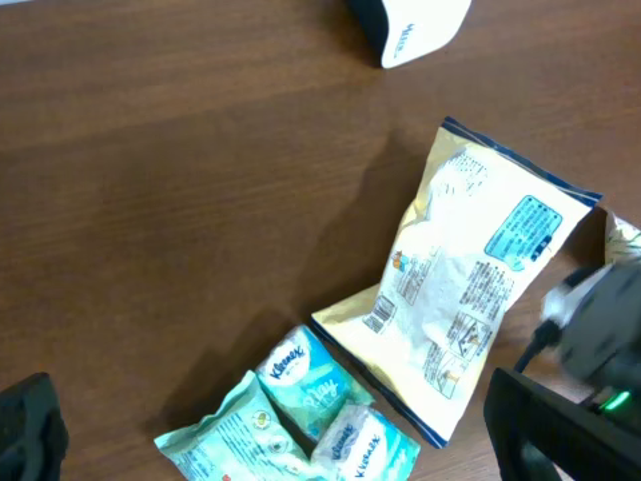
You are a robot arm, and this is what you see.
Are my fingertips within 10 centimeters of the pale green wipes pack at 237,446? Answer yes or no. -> no
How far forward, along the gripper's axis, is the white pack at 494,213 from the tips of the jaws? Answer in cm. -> 24.1 centimeters
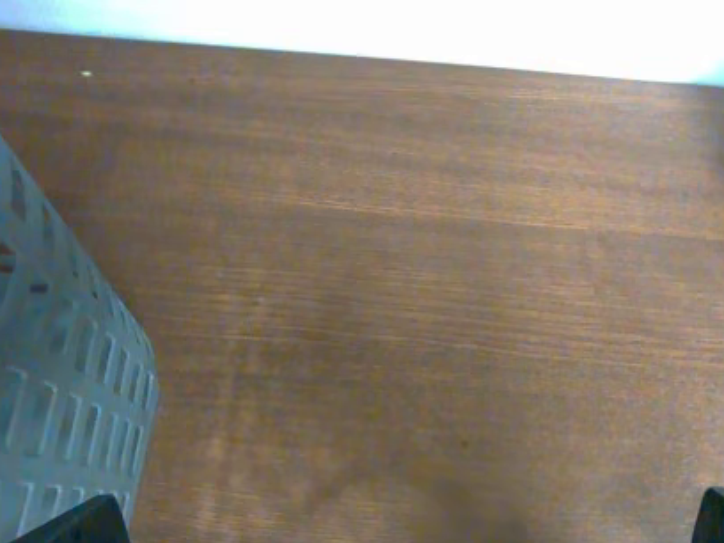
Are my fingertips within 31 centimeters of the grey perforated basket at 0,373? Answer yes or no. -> yes
